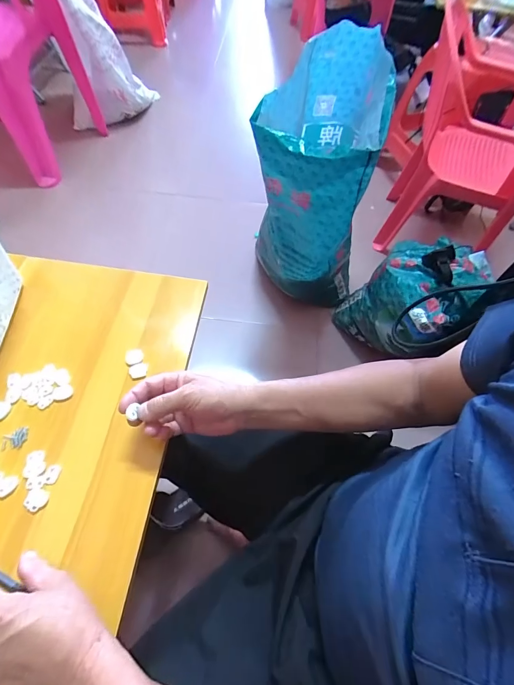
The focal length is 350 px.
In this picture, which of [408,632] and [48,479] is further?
[48,479]

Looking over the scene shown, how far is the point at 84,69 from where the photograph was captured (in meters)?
1.39

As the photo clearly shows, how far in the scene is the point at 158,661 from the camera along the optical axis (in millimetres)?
406

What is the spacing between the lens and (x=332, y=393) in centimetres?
41.6

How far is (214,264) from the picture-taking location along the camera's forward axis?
1746mm

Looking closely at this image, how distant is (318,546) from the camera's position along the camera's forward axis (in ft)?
1.38

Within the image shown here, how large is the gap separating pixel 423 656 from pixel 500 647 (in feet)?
0.22

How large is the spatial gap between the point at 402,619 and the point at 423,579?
0.04 m

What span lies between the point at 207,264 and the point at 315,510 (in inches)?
58.85

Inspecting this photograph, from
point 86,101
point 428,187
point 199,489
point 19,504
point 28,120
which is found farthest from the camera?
point 86,101

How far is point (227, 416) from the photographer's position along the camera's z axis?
1.295 feet

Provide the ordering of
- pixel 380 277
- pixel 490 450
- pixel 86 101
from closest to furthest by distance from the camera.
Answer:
pixel 490 450 < pixel 380 277 < pixel 86 101

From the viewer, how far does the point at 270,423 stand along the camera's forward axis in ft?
1.35

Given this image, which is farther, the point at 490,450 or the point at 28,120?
the point at 28,120

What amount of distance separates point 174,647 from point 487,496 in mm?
413

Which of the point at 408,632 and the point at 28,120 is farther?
the point at 28,120

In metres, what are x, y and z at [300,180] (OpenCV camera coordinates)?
(0.089, -0.332, 0.712)

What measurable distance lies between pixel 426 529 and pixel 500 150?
121.8 centimetres

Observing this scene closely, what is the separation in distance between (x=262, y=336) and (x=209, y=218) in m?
0.70

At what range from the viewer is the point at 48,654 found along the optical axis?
27.4cm

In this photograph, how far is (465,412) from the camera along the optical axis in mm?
284

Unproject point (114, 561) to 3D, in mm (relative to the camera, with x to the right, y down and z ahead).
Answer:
(-153, 235, 371)

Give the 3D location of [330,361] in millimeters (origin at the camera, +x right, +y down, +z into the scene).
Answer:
(262, 68, 1232)
